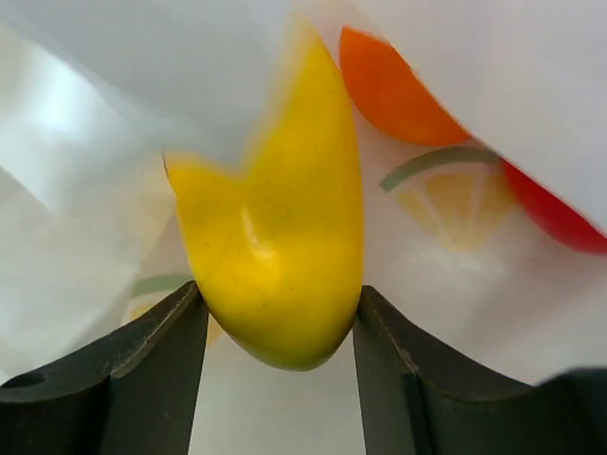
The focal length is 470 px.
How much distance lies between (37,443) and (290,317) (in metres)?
0.067

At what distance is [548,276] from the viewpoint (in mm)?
203

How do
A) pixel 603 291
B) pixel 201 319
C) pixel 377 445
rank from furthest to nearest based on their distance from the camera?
pixel 603 291, pixel 201 319, pixel 377 445

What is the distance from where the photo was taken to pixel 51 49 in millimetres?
202

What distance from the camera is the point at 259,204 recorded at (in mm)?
109

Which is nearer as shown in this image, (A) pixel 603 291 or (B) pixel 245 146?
(B) pixel 245 146

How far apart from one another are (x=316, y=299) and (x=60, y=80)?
6.33 inches

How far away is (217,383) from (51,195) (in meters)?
0.114

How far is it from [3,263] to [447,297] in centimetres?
20.3

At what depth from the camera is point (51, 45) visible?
0.203m

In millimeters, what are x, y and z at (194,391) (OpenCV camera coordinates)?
(-30, 46, 129)

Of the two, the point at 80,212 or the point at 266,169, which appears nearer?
the point at 266,169

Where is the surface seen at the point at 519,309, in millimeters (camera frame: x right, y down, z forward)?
(93, 35, 201)

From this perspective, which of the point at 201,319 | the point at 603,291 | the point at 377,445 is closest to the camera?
the point at 377,445

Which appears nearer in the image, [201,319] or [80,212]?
[201,319]

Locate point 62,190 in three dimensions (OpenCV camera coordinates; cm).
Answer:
(-10.9, -1.7, 21.1)

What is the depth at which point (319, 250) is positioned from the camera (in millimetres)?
114

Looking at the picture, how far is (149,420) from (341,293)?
0.176 feet

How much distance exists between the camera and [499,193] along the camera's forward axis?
21.2 centimetres

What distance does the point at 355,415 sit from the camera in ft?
0.636

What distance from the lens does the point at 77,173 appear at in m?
0.208

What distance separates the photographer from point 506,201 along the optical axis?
0.692 ft

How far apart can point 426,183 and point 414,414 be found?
0.157m
